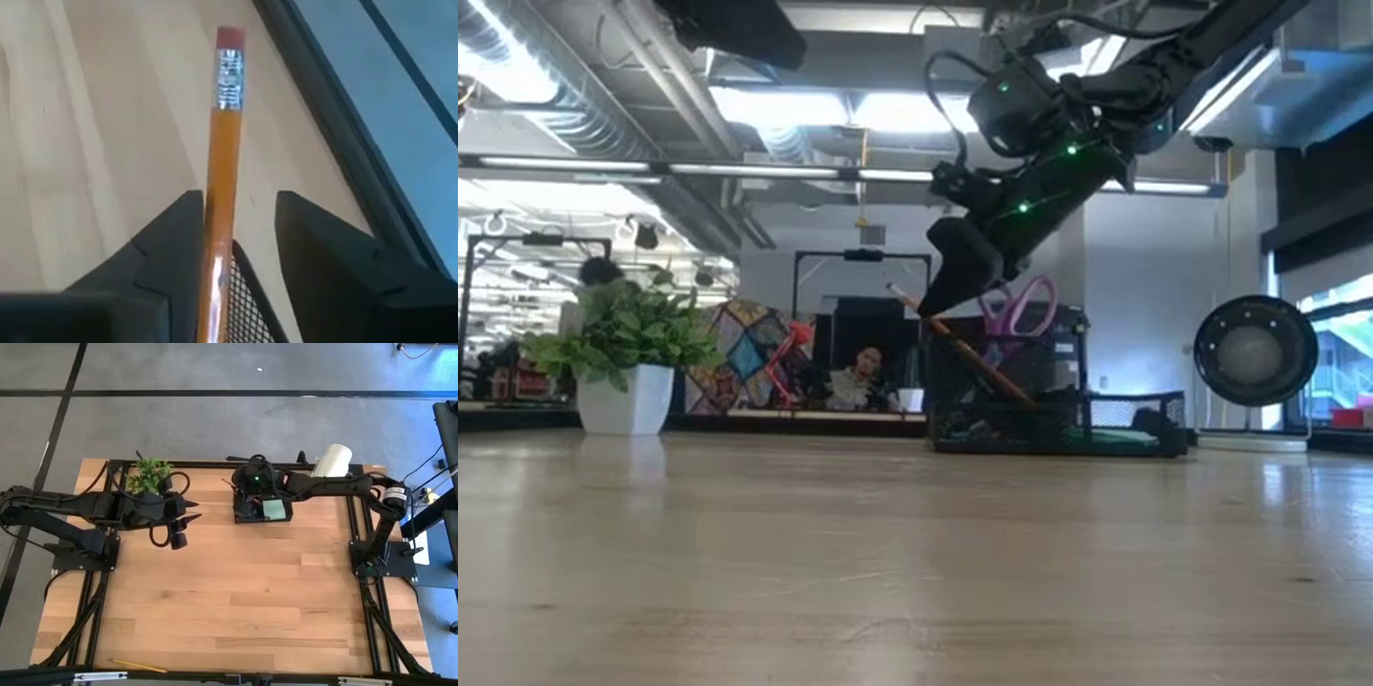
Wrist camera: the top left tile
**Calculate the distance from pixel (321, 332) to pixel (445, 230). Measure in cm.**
146.8 cm.

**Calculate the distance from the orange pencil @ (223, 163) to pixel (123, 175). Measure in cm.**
14.2 cm.

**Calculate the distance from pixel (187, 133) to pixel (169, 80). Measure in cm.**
4.1 cm.

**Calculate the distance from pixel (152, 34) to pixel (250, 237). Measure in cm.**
15.5 cm.

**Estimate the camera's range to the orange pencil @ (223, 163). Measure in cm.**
10.4 cm.

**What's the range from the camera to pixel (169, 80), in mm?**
272 mm.

